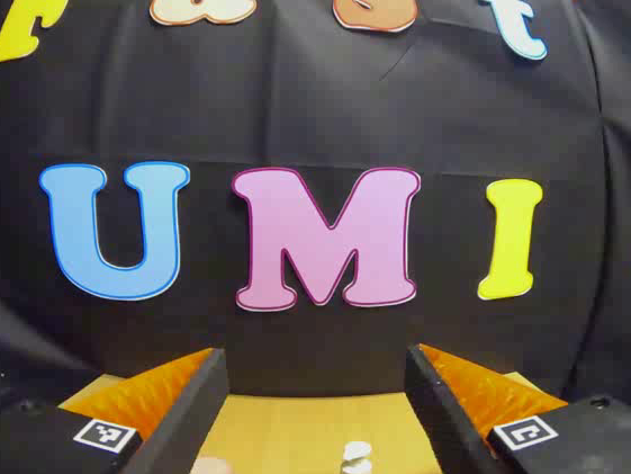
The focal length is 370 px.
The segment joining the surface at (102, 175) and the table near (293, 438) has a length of 0.729 m.
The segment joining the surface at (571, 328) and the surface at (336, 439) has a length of 0.694 m.
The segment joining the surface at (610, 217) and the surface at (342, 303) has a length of 0.770 m.
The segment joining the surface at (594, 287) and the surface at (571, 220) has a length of 0.253 m.
